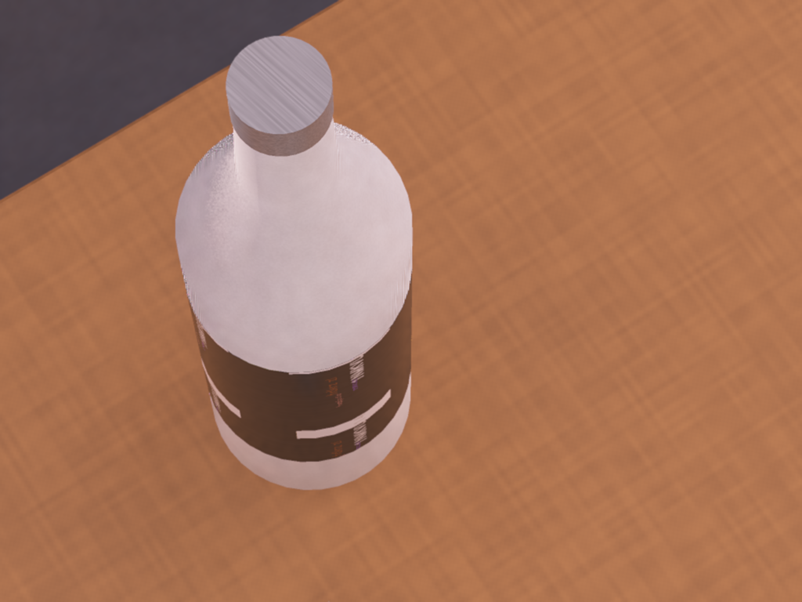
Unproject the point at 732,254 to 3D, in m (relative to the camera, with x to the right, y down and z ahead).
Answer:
(0.129, -0.018, 1.097)

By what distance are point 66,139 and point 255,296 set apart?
0.96m

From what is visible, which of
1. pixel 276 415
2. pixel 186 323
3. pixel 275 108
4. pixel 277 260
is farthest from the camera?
pixel 186 323

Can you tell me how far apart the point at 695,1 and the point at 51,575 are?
343 mm

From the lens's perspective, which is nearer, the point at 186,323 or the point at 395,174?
the point at 395,174

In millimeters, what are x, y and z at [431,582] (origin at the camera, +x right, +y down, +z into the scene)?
(11, 105, 1055)

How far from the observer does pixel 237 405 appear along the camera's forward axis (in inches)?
38.88

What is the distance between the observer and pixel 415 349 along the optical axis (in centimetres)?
108.5

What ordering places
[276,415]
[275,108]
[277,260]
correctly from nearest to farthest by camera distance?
[275,108] → [277,260] → [276,415]

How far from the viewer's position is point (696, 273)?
1095mm

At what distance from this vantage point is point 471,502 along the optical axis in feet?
3.50

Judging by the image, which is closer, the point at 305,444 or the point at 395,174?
the point at 395,174

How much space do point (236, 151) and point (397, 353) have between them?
0.16 meters

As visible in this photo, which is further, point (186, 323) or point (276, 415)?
point (186, 323)

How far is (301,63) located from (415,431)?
30.4 cm

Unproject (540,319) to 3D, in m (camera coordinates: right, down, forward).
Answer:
(0.054, 0.007, 1.089)

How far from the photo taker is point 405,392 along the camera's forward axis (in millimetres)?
1034

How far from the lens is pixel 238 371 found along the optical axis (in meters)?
0.94

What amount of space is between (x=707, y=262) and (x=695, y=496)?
0.09 m

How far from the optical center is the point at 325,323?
88.7 cm

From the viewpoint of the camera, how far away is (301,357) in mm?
909

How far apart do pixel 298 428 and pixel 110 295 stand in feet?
0.45

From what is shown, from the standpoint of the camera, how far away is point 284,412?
970mm
